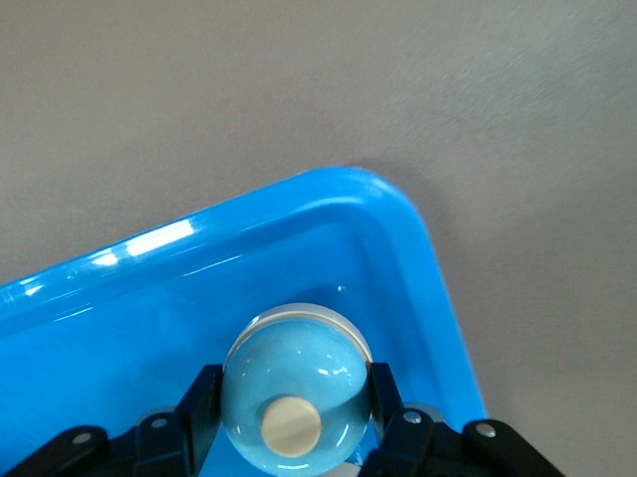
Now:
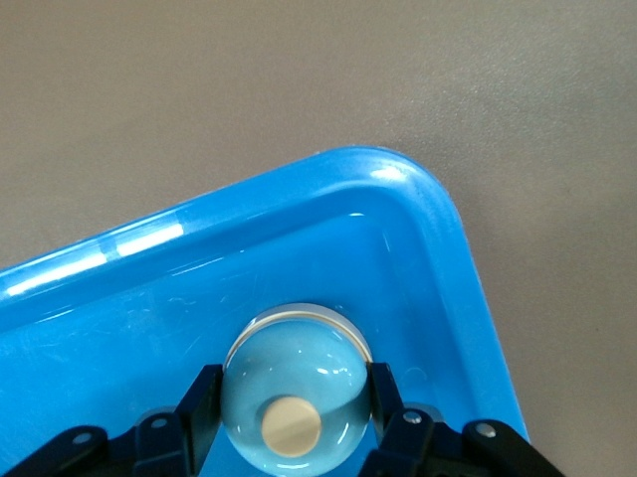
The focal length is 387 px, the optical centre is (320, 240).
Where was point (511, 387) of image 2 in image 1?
[472, 378]
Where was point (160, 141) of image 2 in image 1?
[160, 157]
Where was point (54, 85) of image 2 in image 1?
[62, 107]
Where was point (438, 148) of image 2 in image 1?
[413, 162]
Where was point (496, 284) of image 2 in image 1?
[466, 285]
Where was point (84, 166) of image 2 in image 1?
[92, 180]
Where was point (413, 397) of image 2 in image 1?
hidden
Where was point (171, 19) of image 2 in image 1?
[167, 44]
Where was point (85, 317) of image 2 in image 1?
[97, 316]
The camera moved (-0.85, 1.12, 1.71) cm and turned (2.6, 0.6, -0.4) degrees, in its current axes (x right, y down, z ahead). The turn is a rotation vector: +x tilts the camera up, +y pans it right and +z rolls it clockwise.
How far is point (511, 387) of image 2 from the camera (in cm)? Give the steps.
Match in image 1: (472, 378)
Lens distortion: small
Without the rotation = (472, 378) rotated by (-2.6, -0.6, 0.4) degrees = (469, 399)
Disparity in x = 469 − 511 = -42 px
Pixels from centre = 469 − 320 = 149 px
Depth = (focal length × move right − pixels from centre × move ahead) ÷ disparity = (387 × (-0.85) − 149 × 1.71) ÷ (-42) = (-328.95 − 254.79) ÷ (-42) = -583.74 ÷ (-42) = 13.9 cm
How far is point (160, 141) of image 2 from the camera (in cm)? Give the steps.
Match in image 1: (160, 157)
Lens distortion: small
Without the rotation = (160, 157) rotated by (-2.6, -0.6, 0.4) degrees = (157, 174)
Disparity in y = 174 − 141 = 33 px
Pixels from centre = 174 − 240 = -66 px
Depth = (focal length × move down − pixels from centre × move ahead) ÷ disparity = (387 × 1.12 − (-66) × 1.71) ÷ 33 = (433.44 − (-112.86)) ÷ 33 = 546.3 ÷ 33 = 16.6 cm
